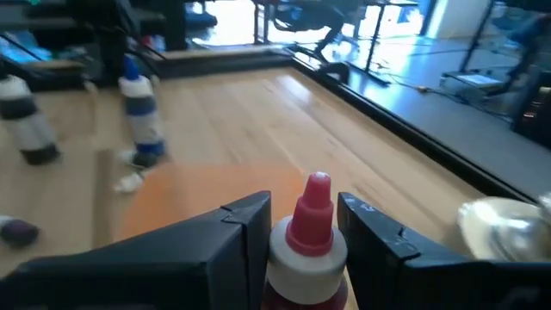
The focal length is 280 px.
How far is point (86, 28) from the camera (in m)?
0.463
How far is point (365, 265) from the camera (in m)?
0.077
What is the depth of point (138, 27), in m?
0.501
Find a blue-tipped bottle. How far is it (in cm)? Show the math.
Location: (134, 84)
Edges: (127, 55), (153, 154)
Size in pixels = √((153 - 127)² + (154 - 55)²) = 102 px
Physical size ≈ 11.1 cm
Depth = focal length · physical size / size in pixels = 280 · 11.1 / 102 = 30.5 cm
